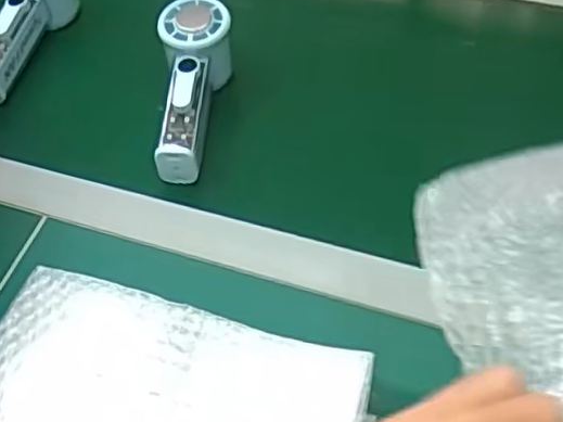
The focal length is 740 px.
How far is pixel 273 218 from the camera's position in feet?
2.826

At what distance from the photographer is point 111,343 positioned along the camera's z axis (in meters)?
0.419

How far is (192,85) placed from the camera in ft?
1.841

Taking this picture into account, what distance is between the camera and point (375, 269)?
1.697 feet

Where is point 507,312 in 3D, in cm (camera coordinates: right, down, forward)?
(9.6, 4.4, 32.4)

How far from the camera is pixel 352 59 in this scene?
2.675ft

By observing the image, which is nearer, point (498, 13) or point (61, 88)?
point (61, 88)

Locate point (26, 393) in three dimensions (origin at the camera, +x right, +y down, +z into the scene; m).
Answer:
(-0.145, 0.103, 0.403)

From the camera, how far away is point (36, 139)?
0.704 metres

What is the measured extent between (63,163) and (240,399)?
40.8cm

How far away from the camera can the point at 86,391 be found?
402 mm

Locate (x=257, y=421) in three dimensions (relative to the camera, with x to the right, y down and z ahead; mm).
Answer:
(-13, 115, 398)

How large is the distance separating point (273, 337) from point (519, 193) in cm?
15.5

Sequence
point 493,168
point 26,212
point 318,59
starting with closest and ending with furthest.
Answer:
point 493,168, point 26,212, point 318,59

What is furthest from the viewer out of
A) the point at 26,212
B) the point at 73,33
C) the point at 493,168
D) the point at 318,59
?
the point at 318,59

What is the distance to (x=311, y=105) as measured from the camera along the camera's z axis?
0.824m

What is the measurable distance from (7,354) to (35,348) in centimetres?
1.7

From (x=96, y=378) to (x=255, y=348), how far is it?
9.2 centimetres

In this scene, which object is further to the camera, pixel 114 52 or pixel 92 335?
pixel 114 52

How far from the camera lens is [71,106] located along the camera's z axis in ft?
2.350

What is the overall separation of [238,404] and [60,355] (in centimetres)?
10.8

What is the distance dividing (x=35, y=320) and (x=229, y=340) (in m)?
0.118
